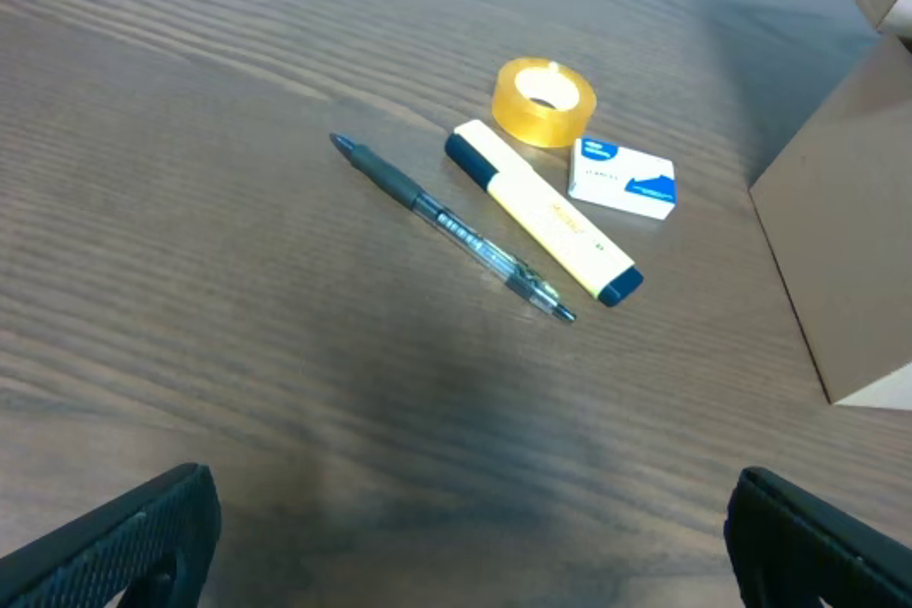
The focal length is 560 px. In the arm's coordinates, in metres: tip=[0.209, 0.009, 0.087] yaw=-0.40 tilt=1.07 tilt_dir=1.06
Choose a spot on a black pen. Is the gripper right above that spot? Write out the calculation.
Black pen: at (398, 185)
Spot straight below the gripper: (399, 580)
Error right in the image ≈ -0.015 m
Error up in the image ≈ 0.161 m
Image right, in the arm's axes = (cos(yaw), sin(yaw)) = (cos(-0.40), sin(-0.40)) = (0.921, -0.389)
Image up, in the arm's axes = (-sin(yaw), cos(yaw)) = (0.389, 0.921)
Move = error right × image right + error up × image up = -0.015 × (0.921, -0.389) + 0.161 × (0.389, 0.921) = (0.049, 0.154) m
New position = tip + move = (0.209, 0.009) + (0.049, 0.154) = (0.258, 0.163) m
Length of the move = √(0.049² + 0.154²) = 0.162 m
Lined up (within 0.02 m)? 0.162 ≥ 0.02, so no
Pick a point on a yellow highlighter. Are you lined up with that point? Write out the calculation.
Yellow highlighter: at (558, 225)
Spot straight below the gripper: (399, 580)
Error right in the image ≈ 0.058 m
Error up in the image ≈ 0.147 m
Image right, in the arm's axes = (cos(yaw), sin(yaw)) = (cos(-0.40), sin(-0.40)) = (0.921, -0.389)
Image up, in the arm's axes = (-sin(yaw), cos(yaw)) = (0.389, 0.921)
Move = error right × image right + error up × image up = 0.058 × (0.921, -0.389) + 0.147 × (0.389, 0.921) = (0.111, 0.113) m
New position = tip + move = (0.209, 0.009) + (0.111, 0.113) = (0.320, 0.122) m
Length of the move = √(0.111² + 0.113²) = 0.158 m
Lined up (within 0.02 m)? 0.158 ≥ 0.02, so no
